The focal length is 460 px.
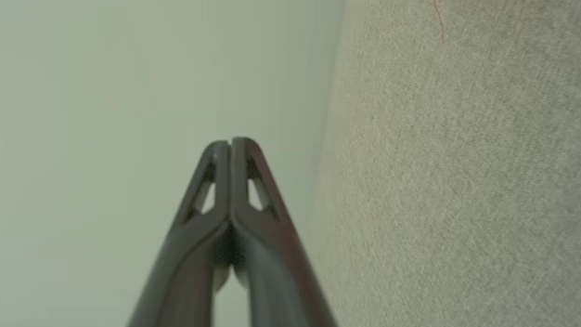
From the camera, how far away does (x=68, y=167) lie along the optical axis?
0.691 meters

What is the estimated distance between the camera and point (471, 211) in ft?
0.780

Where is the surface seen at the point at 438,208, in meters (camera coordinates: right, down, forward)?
(0.078, 0.023, 0.264)

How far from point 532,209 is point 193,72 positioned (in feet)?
1.746

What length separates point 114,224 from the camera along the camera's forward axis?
0.761m

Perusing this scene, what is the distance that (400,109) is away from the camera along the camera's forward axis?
11.91 inches

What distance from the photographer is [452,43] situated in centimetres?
24.5

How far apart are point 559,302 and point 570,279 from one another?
0.012 m

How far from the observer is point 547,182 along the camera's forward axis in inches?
7.48

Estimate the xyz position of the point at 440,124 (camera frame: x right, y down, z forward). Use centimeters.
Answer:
(7.9, -2.2, 26.0)

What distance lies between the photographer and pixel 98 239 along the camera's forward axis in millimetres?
773

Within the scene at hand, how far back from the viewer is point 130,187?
2.431 ft

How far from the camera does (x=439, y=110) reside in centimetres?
26.0

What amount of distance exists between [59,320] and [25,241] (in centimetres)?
21.0

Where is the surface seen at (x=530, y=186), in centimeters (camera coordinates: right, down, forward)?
(9.4, 0.8, 19.8)
